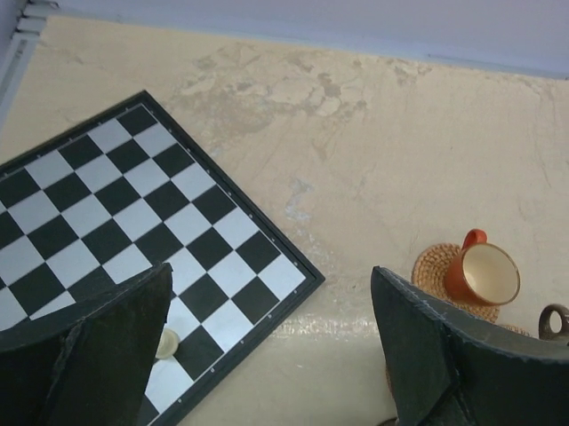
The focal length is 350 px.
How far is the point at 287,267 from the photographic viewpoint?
1.180 feet

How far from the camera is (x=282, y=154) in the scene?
440 millimetres

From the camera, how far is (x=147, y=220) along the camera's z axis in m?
0.356

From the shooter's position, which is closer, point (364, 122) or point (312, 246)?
point (312, 246)

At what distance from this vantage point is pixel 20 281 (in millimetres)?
316

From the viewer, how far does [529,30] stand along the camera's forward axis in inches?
21.36

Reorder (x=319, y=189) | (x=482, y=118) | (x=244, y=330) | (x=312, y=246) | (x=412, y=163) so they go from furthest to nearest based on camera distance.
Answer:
(x=482, y=118), (x=412, y=163), (x=319, y=189), (x=312, y=246), (x=244, y=330)

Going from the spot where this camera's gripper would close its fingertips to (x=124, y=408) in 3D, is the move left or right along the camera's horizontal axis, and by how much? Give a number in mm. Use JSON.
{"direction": "left", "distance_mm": 42}

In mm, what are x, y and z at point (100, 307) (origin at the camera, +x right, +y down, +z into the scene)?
(-51, 25, 93)

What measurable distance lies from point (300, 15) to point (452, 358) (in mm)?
556

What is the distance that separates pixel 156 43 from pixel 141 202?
0.262 meters

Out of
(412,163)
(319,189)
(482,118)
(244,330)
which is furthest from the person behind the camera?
(482,118)

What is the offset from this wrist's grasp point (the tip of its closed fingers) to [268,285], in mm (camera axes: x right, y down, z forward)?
(-14, 46, 201)

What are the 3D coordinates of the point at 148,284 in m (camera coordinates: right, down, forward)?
(-0.049, 0.024, 0.120)

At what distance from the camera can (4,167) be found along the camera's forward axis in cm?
35.7

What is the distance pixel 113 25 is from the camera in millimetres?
487

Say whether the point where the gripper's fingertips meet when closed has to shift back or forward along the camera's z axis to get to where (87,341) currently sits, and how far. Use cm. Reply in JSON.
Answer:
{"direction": "back", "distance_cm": 6.5}

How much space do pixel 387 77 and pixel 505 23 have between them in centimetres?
20.6

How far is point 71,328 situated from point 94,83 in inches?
18.04

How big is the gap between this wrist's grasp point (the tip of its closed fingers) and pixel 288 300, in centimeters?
20.7

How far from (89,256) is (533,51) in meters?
0.723

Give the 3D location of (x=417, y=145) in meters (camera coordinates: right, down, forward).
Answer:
(0.177, -0.098, 0.480)

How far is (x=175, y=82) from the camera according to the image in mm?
461

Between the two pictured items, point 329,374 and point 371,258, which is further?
point 371,258

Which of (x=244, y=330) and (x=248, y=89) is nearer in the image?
(x=244, y=330)

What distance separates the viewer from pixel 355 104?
493 millimetres

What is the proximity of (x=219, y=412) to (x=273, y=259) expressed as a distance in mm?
150
